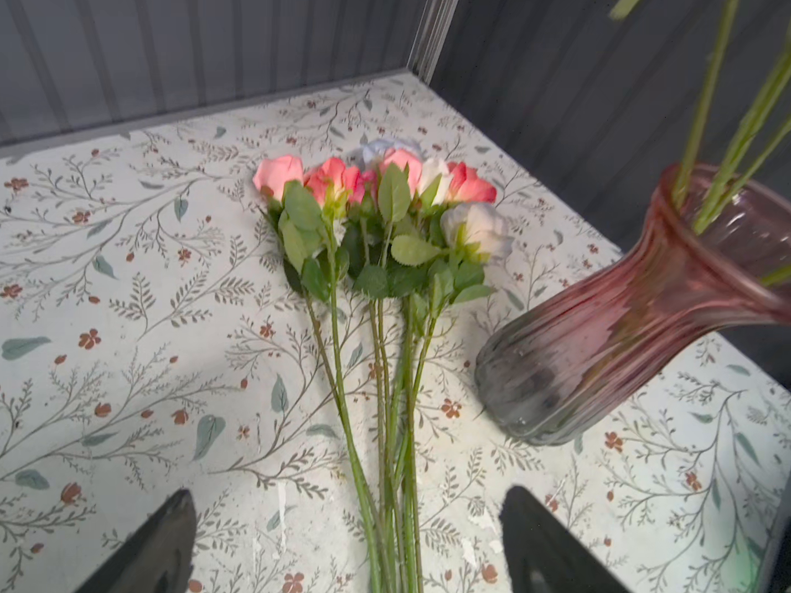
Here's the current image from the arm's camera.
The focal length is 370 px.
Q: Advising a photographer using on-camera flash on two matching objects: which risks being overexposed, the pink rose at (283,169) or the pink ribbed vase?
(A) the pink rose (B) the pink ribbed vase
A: (B) the pink ribbed vase
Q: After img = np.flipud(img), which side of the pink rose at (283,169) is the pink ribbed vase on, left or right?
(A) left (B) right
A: (B) right
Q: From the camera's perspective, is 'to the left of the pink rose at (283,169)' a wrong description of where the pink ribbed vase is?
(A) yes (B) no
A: (A) yes
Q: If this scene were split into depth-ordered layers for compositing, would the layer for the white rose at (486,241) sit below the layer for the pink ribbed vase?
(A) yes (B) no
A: (A) yes
